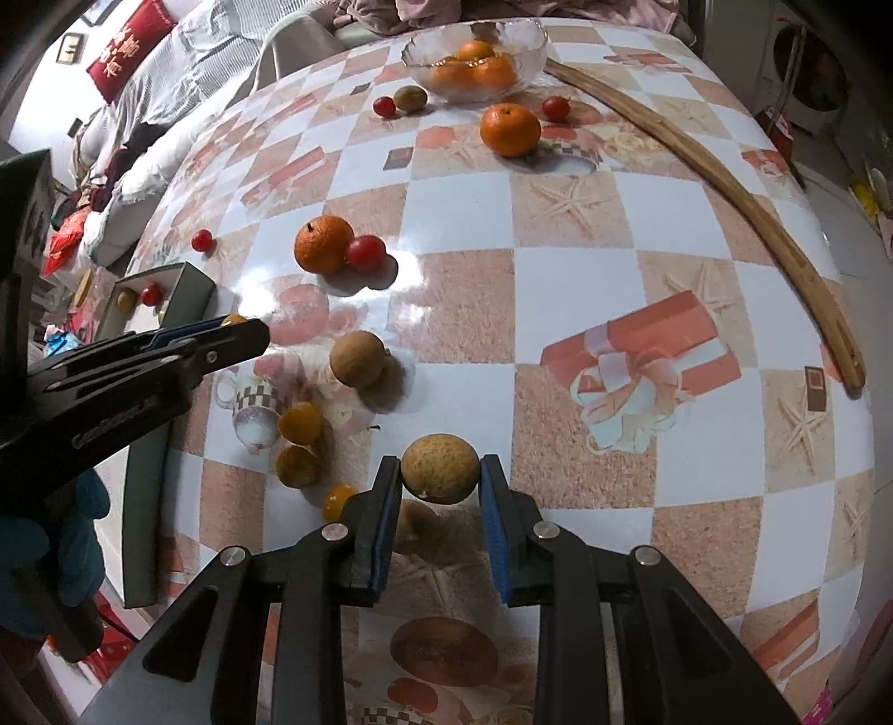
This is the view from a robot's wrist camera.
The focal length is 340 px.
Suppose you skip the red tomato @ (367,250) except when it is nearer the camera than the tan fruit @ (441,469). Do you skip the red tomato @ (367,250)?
Yes.
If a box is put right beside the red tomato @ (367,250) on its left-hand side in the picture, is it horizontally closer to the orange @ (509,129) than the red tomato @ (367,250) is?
No.
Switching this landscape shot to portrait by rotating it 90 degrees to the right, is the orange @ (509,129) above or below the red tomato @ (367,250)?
Below.
